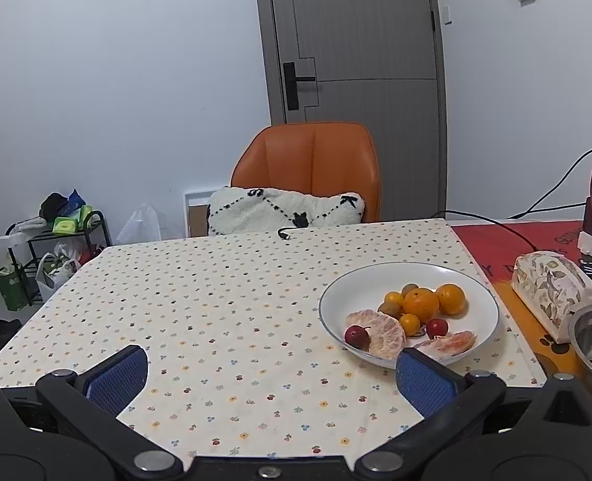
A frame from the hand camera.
1. Is the spot at pixel (309, 286) or is the spot at pixel (77, 185) the farther one from the camera?
a. the spot at pixel (77, 185)
b. the spot at pixel (309, 286)
a
2. Okay, how far behind the spot at pixel (308, 404) does the spot at pixel (50, 344) sit?
a. 10.5 cm
b. 5.6 cm
c. 3.0 cm
a
3. Find the distance between the spot at pixel (423, 436) and the camera.
a. 9.5 cm
b. 6.3 cm
b
4. Let me know the depth of the spot at pixel (392, 68).
a. 177.3 cm
b. 361.4 cm
a
5. In this picture, how far from the camera is the spot at pixel (190, 90)?
a. 181.6 cm
b. 334.6 cm
a
